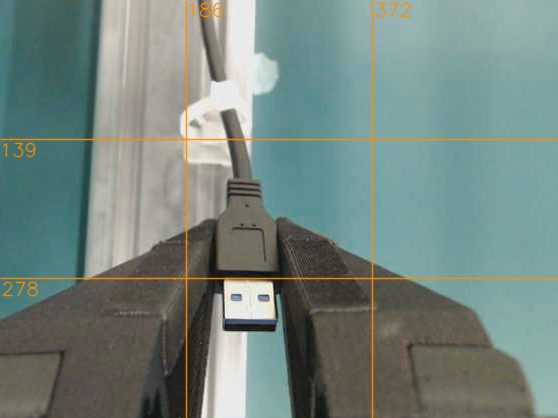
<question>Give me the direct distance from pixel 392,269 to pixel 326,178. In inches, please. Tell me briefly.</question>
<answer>Around 1.9 inches.</answer>
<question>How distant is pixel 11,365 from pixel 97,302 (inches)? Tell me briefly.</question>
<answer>Roughly 0.7 inches.</answer>
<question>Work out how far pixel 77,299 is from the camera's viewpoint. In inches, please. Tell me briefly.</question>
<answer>3.7 inches or so.</answer>
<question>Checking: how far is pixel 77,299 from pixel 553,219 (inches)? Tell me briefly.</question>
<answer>Best guess: 9.2 inches.</answer>
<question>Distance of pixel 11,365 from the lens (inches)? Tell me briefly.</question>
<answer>It's 3.0 inches away.</answer>
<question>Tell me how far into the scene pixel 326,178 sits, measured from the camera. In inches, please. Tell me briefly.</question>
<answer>About 10.6 inches.</answer>
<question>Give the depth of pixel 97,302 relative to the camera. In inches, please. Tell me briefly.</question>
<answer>The depth is 3.7 inches.</answer>
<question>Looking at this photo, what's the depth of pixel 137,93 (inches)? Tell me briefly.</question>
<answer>It's 9.9 inches away.</answer>
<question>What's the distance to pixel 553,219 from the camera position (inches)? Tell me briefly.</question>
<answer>I'd estimate 10.8 inches.</answer>
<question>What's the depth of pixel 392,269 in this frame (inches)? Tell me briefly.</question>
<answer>The camera is 10.4 inches from pixel 392,269.</answer>
